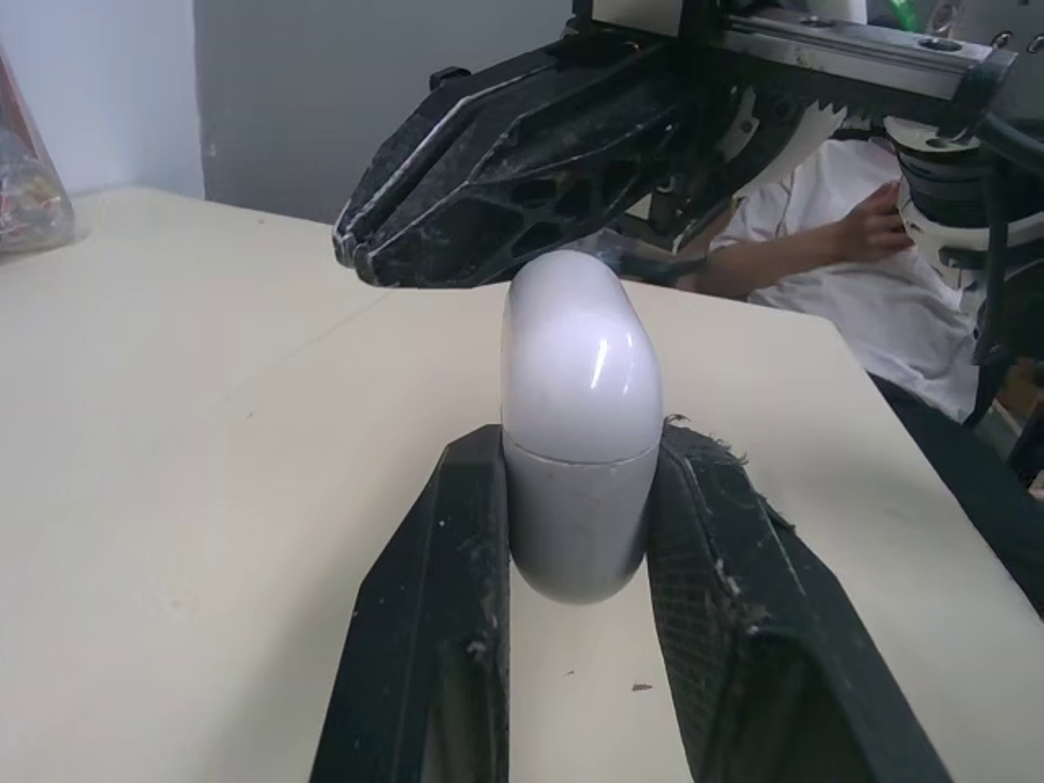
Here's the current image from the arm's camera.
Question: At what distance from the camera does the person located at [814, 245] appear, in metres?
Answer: The depth is 0.936 m.

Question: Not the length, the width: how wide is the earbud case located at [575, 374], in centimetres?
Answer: 1.9 cm, roughly.

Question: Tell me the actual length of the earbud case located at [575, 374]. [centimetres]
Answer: Best guess, 4.8 cm.

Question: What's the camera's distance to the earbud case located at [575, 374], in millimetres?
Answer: The earbud case located at [575, 374] sits about 76 mm away.

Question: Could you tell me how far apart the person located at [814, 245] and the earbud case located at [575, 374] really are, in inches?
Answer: I get 38.6 in.

